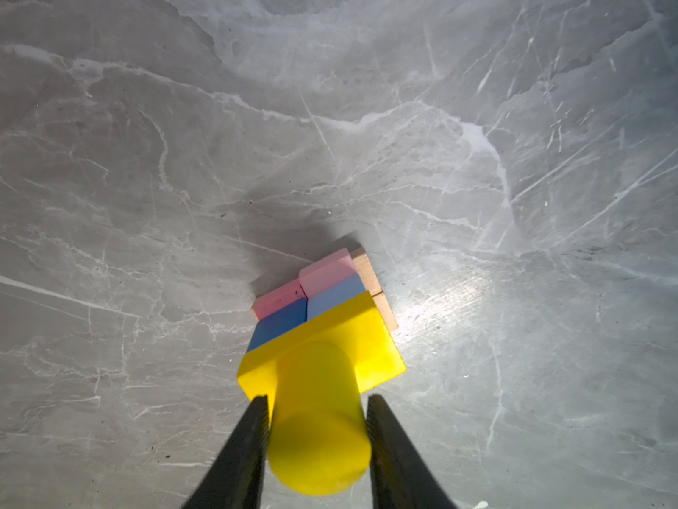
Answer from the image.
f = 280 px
Q1. Estimate the real-world distance between the yellow cylinder at x=318, y=419 and the yellow brick at x=375, y=339.
A1. about 3.9 cm

Q2. Not the pixel distance, the real one: how far is the dark-blue cube at x=278, y=323 from the spot at x=70, y=337?
A2. about 15.7 cm

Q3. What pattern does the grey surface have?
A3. White marble-like veins

Q4. For this photo, is the yellow brick at x=375, y=339 or the spot at x=391, y=189 closer to the camera?
A4. the yellow brick at x=375, y=339

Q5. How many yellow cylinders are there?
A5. Just one

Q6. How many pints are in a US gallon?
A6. There are eight pints in a US gallon.

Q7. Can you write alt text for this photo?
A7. A black gripper holds a yellow cylinder over a stack of colourful blocks on a grey surface.

